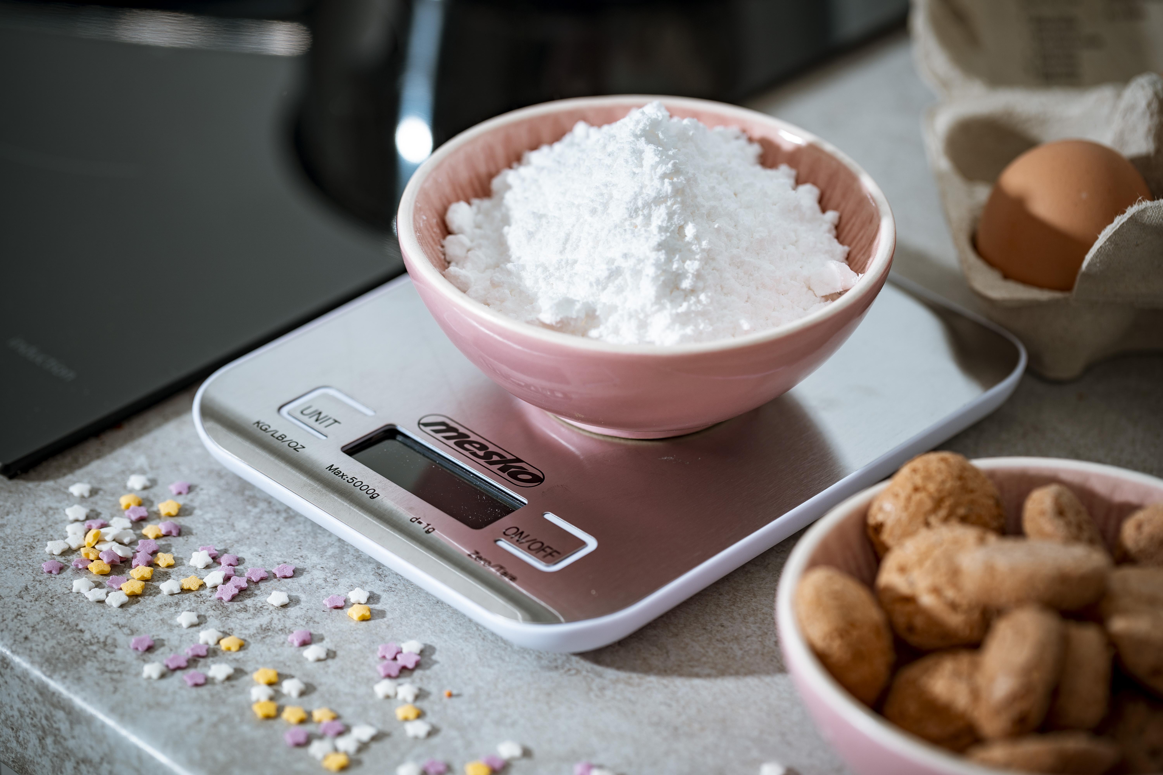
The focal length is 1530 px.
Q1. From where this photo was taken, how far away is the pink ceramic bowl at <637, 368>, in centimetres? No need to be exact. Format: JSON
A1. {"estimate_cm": 39}

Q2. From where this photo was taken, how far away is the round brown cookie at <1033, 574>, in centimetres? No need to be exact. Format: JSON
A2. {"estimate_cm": 33}

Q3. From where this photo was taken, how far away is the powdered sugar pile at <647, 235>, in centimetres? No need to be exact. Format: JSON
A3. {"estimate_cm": 40}

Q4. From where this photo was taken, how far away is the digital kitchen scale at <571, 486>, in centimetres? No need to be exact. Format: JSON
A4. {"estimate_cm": 43}

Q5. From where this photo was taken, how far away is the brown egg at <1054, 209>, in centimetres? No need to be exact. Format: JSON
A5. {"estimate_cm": 47}

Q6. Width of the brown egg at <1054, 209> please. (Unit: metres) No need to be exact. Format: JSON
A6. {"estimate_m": 0.04}

